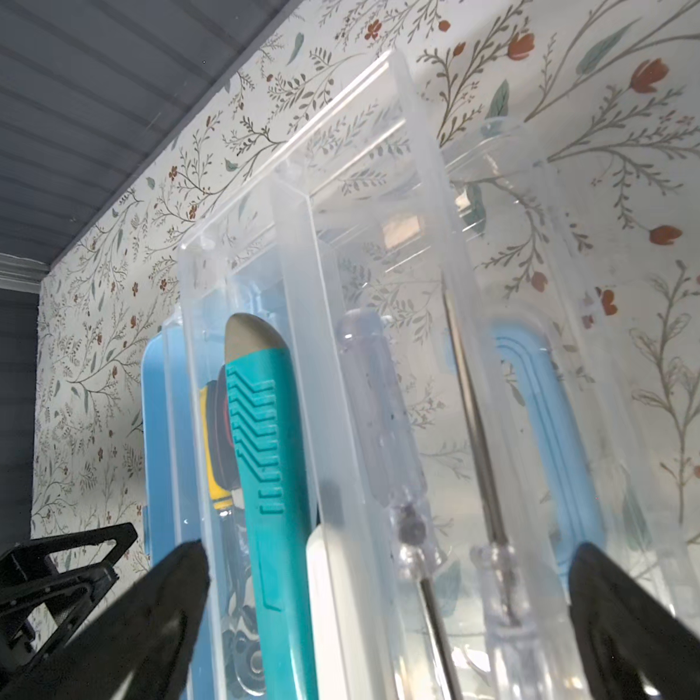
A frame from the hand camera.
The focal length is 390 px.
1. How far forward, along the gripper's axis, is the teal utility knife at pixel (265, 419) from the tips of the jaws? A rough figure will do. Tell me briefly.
Estimated 5cm.
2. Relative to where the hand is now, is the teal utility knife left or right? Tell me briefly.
Left for the teal utility knife.
